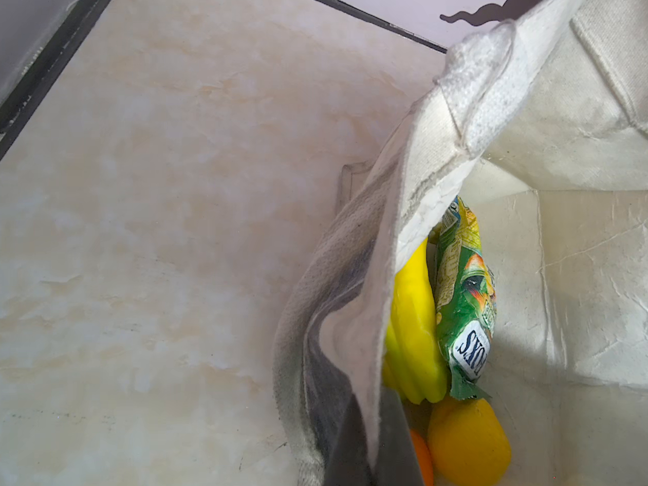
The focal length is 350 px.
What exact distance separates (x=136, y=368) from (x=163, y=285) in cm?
6.5

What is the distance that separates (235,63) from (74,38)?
0.164 metres

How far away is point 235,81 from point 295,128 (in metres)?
0.089

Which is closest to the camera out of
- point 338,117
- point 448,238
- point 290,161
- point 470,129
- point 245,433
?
point 470,129

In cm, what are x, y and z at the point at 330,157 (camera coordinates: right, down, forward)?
(1.1, -9.8, 41.3)

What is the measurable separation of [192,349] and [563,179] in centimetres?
34.0

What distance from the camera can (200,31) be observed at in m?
0.434

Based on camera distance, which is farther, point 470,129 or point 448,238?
point 448,238

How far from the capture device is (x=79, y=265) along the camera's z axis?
1.062ft

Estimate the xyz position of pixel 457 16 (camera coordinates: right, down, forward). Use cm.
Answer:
(21.4, -34.0, 50.7)

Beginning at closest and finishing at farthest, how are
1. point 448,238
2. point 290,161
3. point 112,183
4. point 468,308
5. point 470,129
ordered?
1. point 470,129
2. point 468,308
3. point 448,238
4. point 112,183
5. point 290,161

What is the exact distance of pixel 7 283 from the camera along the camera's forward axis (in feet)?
1.017

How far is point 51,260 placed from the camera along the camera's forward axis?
0.321 m

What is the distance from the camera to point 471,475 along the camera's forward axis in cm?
25.8

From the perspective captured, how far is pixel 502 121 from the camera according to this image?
0.409ft

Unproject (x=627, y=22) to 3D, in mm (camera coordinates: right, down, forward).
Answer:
(134, -91, 130)

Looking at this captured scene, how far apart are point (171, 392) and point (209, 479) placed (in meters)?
0.069

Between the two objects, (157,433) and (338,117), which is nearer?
(157,433)

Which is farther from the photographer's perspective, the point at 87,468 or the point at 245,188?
the point at 245,188

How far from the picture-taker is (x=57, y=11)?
0.440 m

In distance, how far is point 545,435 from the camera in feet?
0.946

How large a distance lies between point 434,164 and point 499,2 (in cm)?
53.5

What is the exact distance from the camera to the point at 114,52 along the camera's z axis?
15.79 inches
